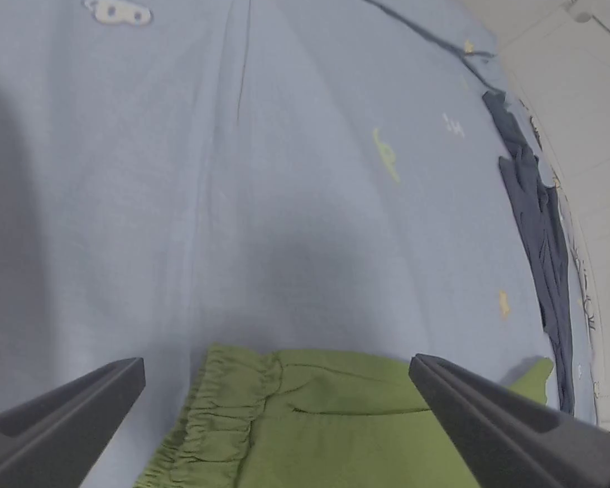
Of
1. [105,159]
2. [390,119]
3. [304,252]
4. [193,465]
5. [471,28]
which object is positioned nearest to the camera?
[193,465]

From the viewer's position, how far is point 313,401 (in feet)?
0.424

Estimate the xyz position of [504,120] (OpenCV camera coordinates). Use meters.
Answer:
(0.425, -0.249, 0.512)

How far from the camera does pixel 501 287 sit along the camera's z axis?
309 mm

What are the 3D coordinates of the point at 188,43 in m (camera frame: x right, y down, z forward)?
(-0.077, -0.136, 0.160)

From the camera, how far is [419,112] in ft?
1.030

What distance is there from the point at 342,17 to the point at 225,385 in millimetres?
395

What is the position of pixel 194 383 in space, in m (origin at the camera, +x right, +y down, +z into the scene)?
(-0.045, 0.058, 0.108)

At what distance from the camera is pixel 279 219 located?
0.527 feet

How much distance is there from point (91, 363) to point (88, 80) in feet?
0.472

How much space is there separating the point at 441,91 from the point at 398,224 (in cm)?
30.3

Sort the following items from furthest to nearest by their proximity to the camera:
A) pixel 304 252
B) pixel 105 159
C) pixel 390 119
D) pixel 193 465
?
pixel 390 119 > pixel 304 252 > pixel 105 159 > pixel 193 465

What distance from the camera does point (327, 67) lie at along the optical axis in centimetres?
23.7

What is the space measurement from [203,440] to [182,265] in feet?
0.245

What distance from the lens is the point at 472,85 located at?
530 mm

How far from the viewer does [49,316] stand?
87 mm

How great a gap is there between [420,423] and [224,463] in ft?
0.383

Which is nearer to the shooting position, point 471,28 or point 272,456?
point 272,456

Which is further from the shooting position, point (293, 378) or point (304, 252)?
point (304, 252)

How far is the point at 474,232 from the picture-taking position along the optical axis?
300 millimetres

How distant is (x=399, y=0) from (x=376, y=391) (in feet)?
1.866

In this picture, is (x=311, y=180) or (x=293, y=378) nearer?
(x=293, y=378)

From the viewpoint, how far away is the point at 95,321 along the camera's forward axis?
0.318 ft
